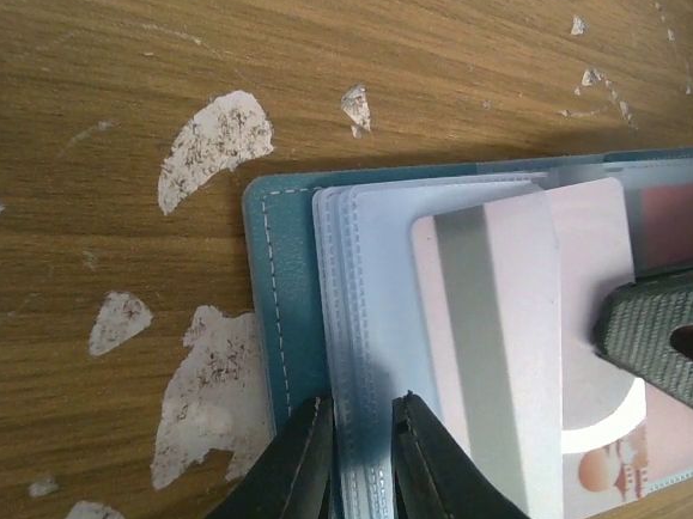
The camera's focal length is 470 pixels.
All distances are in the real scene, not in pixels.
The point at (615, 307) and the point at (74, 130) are 12 cm apart.
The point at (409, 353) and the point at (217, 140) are 6 cm apart.
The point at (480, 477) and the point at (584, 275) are 7 cm apart.
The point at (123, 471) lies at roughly 8 cm from the camera.
